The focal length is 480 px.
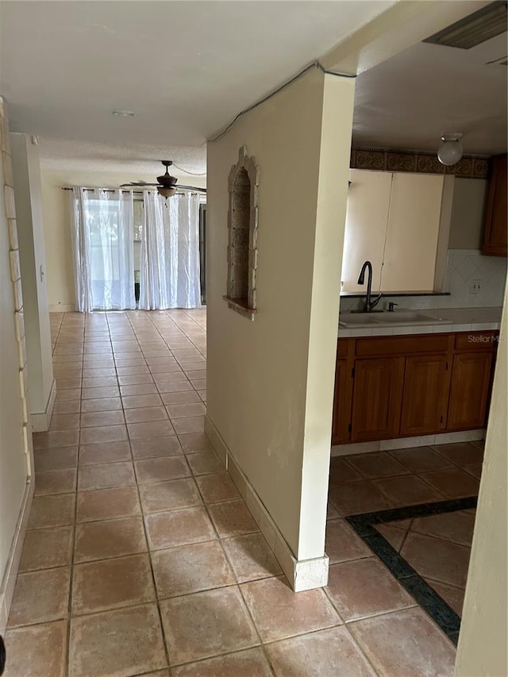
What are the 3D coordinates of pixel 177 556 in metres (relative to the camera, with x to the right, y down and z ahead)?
(-0.35, 1.00, 2.21)

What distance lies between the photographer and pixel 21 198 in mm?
3244

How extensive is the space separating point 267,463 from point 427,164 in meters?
2.55

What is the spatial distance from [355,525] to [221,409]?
1.07 meters

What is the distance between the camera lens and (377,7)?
1253 millimetres

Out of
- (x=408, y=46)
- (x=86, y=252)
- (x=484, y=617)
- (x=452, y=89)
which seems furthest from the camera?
(x=86, y=252)

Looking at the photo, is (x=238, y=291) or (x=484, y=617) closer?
(x=484, y=617)

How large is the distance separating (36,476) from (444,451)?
2.67 metres

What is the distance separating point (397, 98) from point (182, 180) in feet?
20.6

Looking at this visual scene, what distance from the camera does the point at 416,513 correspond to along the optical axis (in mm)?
2580

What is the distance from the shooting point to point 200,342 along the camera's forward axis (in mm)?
6184

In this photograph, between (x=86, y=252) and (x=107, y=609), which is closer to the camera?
(x=107, y=609)

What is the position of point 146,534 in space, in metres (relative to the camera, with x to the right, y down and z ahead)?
(-0.53, 0.96, 2.37)

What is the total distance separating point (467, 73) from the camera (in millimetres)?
1930

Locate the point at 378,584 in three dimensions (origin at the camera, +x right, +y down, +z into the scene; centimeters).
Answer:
(53, 105, 206)

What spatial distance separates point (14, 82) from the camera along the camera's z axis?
195 centimetres

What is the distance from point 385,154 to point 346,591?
9.25 feet

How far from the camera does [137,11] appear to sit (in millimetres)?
1300

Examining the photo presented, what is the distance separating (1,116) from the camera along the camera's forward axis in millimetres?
2219

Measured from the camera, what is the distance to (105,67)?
1731 mm

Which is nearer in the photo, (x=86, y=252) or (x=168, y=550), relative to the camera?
(x=168, y=550)

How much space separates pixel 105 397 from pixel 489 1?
3879mm

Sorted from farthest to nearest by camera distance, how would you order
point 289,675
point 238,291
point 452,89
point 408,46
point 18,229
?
point 18,229, point 238,291, point 452,89, point 289,675, point 408,46
